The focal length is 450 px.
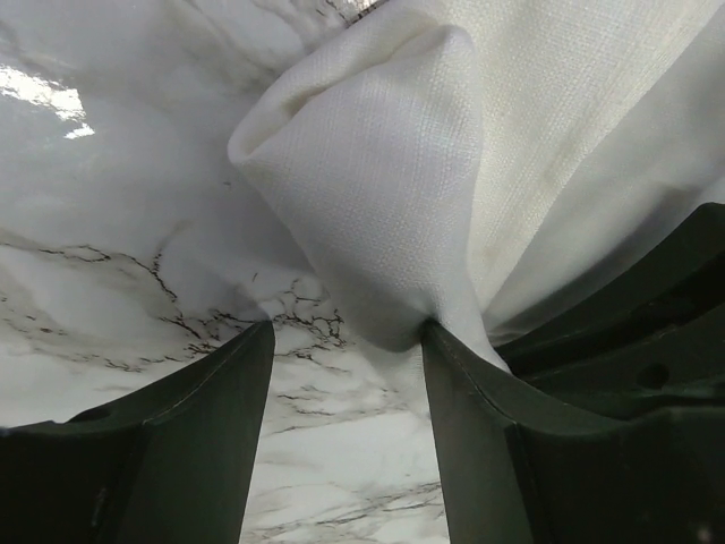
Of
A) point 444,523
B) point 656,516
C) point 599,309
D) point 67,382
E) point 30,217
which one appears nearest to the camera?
point 656,516

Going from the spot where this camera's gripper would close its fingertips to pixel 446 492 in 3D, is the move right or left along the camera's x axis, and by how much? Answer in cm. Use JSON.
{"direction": "right", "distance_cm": 2.7}

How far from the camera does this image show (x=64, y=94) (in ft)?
0.312

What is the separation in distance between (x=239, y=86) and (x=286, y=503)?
198 millimetres

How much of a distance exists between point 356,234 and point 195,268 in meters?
0.050

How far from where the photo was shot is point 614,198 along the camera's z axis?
0.548 ft

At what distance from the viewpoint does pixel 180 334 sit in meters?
0.142

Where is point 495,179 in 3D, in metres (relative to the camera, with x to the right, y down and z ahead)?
(0.042, -0.032, 0.143)

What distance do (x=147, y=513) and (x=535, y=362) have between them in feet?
0.481

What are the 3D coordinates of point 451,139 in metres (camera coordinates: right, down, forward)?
(0.021, -0.034, 0.109)

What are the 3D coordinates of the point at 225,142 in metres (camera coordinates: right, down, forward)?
(-0.035, -0.034, 0.112)

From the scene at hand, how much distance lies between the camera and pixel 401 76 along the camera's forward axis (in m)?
0.104

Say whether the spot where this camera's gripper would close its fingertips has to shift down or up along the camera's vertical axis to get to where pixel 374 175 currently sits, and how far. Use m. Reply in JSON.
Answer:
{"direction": "up", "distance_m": 0.044}

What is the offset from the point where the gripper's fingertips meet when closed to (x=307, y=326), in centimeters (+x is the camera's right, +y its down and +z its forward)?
(-1.4, -0.1, 0.8)

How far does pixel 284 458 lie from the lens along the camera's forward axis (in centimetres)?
19.9

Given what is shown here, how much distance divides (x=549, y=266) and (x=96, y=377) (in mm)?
169

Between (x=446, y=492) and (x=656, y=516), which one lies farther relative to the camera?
(x=446, y=492)

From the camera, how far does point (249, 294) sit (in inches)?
5.55

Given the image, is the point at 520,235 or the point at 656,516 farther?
the point at 520,235

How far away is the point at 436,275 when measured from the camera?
0.127 meters

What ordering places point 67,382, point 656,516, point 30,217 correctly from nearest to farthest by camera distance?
point 656,516, point 30,217, point 67,382

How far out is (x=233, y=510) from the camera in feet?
0.352

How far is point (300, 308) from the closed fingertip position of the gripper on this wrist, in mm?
18

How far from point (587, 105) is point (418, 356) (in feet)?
0.331

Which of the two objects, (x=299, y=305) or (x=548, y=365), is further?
(x=548, y=365)

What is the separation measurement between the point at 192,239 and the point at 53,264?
35mm

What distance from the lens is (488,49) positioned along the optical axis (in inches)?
4.61
